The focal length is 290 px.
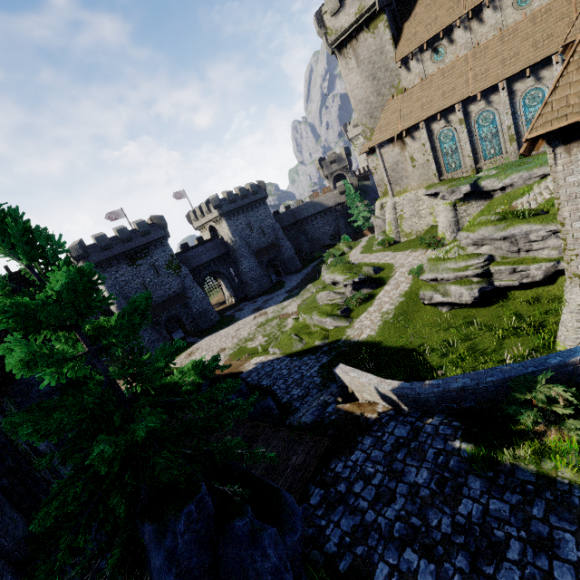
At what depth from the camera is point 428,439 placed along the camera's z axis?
7.68m

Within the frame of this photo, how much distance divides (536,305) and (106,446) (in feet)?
55.3

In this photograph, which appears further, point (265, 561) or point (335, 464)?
point (335, 464)

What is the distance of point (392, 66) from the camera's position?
28359mm

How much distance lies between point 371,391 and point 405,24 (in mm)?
34182

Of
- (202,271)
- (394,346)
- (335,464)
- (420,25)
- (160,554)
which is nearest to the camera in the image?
(160,554)

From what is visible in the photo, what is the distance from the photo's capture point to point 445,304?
1661 cm

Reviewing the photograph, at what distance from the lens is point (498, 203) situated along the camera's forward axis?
20984mm

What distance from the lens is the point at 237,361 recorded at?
23547 mm

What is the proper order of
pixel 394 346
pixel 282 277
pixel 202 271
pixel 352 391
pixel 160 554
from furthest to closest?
pixel 282 277, pixel 202 271, pixel 394 346, pixel 352 391, pixel 160 554

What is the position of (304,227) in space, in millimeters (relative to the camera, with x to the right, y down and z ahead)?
(3024, -12739, 58656)

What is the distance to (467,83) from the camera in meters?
23.2

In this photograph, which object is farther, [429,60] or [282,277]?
[282,277]

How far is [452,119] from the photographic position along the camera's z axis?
2475 centimetres

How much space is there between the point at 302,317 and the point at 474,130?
2106cm

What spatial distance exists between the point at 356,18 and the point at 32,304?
1439 inches

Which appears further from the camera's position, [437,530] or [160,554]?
[437,530]

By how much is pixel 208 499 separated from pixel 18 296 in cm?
511

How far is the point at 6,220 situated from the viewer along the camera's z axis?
529 cm

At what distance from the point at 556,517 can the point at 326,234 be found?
55.1 meters

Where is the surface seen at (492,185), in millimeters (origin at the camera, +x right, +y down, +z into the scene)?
(14722, -7608, 21078)

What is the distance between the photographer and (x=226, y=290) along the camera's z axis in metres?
52.9

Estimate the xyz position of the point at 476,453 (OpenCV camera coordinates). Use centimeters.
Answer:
(428, 376, 666)
